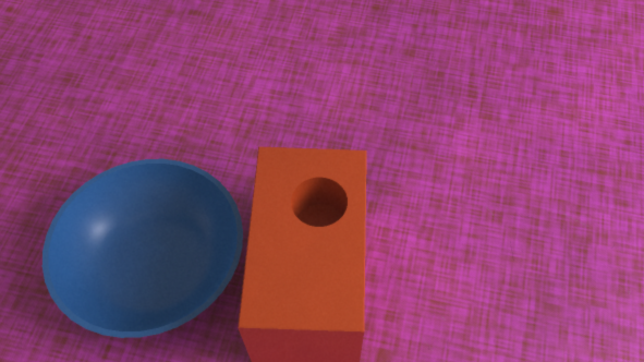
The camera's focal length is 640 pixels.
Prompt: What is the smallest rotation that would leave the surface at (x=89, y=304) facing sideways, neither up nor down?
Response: 39°.

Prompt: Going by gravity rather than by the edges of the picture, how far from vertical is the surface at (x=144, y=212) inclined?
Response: 58°.

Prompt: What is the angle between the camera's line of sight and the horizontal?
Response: 59°.

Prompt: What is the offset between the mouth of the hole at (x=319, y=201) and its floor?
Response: 1 inch.

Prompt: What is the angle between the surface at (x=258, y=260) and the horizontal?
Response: 0°.

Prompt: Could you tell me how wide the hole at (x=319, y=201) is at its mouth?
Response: 1 inch.

